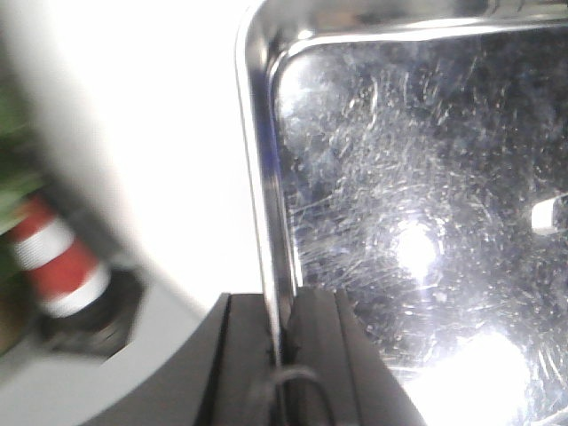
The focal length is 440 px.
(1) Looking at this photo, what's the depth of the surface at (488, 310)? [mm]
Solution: 179
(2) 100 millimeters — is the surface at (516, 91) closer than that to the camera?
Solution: no
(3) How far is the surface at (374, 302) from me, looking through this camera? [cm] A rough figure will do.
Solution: 18
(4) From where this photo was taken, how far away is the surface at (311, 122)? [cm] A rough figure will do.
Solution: 18
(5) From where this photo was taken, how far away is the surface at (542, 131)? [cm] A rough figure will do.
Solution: 18
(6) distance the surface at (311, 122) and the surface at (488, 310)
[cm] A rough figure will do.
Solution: 10
